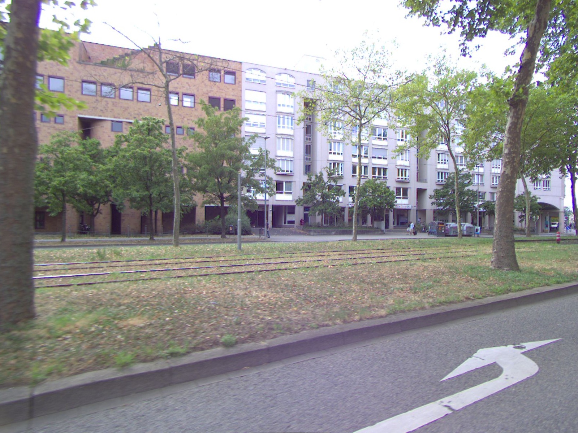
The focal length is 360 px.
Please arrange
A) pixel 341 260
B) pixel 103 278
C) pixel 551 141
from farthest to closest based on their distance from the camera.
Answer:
pixel 551 141 → pixel 341 260 → pixel 103 278

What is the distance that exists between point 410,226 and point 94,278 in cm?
4071

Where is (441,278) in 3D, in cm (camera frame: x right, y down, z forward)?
(329, 127, 758)

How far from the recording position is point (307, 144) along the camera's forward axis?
50.1m

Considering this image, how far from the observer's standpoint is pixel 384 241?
66.7 feet

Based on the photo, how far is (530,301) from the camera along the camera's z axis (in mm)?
6333

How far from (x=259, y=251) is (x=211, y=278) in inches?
260

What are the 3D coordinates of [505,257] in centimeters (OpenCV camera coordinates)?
(559, 102, 905)

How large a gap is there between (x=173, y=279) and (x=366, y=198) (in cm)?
3614

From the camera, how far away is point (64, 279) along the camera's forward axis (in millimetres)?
8048

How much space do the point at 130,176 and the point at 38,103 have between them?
2432 centimetres

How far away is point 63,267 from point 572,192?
4933 cm

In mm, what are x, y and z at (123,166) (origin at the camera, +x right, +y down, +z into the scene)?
(-13051, -3785, 28286)

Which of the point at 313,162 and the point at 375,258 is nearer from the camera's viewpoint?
the point at 375,258

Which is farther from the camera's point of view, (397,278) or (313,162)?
(313,162)

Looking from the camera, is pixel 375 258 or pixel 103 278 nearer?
pixel 103 278

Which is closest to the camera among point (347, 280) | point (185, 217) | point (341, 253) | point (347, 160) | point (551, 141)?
point (347, 280)

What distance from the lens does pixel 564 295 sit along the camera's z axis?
682 cm

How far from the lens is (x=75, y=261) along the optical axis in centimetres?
1140

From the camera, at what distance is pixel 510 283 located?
23.1 feet

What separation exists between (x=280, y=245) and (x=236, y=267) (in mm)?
6844

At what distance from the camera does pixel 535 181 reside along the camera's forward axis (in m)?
62.1

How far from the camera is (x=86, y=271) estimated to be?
30.2ft
